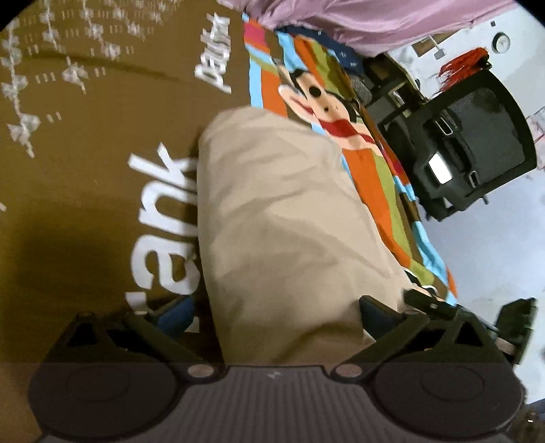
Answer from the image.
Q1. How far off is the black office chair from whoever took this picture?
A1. 0.705 metres

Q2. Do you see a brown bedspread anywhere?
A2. Yes

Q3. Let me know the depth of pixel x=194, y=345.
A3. 0.140 metres

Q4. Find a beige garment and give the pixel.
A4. x=282, y=217

